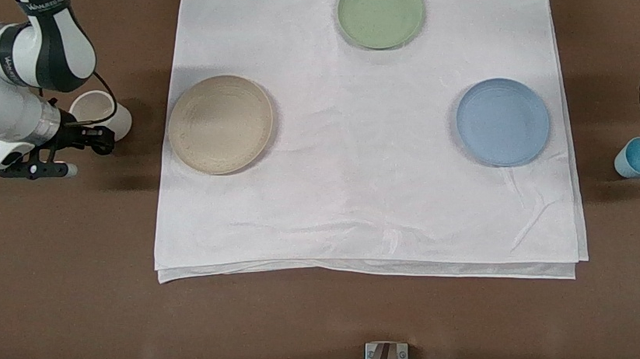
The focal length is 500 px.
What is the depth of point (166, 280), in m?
1.011
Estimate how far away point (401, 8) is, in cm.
121.7
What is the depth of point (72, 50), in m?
0.752
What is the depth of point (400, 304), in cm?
99.6
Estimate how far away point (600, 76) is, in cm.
115.4
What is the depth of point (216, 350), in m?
0.971
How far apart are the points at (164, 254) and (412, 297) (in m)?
0.507
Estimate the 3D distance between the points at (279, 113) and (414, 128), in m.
0.304
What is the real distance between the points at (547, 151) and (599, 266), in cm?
25.1
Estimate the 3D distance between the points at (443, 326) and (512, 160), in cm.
36.7
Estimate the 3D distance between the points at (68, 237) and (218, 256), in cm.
33.1
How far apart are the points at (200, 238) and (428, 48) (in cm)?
65.1
